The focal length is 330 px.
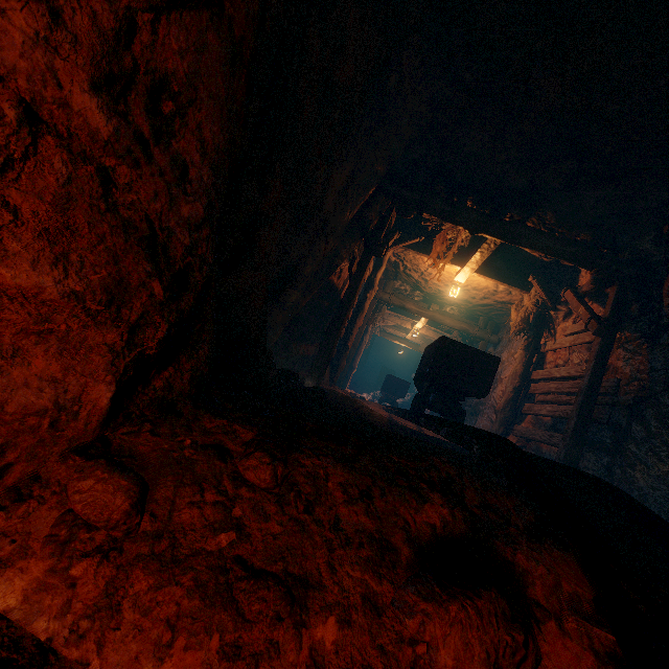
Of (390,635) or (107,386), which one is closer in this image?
(390,635)

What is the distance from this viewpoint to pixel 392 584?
1.05 meters

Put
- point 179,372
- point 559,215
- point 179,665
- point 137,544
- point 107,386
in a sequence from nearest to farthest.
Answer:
point 179,665, point 137,544, point 107,386, point 179,372, point 559,215

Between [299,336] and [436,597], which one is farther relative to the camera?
[299,336]

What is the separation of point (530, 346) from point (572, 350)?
1.09 m

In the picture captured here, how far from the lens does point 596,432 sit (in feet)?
19.4

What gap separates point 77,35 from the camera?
3.15 ft

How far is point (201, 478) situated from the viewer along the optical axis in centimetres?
116

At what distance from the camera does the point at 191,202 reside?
1425 mm

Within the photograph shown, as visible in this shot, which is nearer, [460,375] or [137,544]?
[137,544]

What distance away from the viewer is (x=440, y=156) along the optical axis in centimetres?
574

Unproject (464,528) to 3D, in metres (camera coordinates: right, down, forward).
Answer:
(0.50, 0.74, 1.28)

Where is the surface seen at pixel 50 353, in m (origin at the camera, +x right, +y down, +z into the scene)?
(-0.90, 0.06, 1.06)

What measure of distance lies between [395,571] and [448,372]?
15.9 ft

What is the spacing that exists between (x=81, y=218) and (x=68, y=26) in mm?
514

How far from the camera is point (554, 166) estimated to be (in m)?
5.09

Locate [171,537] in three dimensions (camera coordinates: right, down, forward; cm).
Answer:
(-51, 63, 104)

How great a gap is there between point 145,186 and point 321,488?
1.31 meters

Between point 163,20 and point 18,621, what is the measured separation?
186cm

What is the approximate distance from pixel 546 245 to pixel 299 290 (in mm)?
4143

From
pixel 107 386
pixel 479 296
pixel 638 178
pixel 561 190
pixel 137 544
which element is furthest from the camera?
pixel 479 296

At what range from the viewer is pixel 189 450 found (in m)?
1.24

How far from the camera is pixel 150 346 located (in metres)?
1.30
